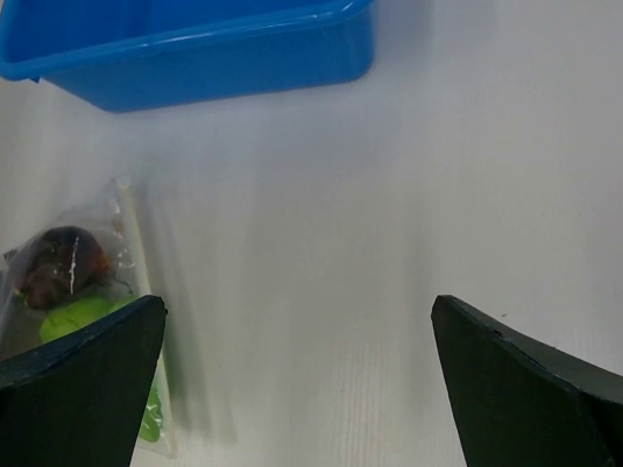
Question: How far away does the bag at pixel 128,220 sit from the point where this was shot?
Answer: The bag at pixel 128,220 lies at roughly 0.492 m from the camera.

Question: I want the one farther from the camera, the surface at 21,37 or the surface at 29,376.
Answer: When the surface at 21,37 and the surface at 29,376 are compared by camera distance, the farther is the surface at 21,37.

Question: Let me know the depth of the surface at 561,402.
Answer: The distance from the camera to the surface at 561,402 is 0.076 m.

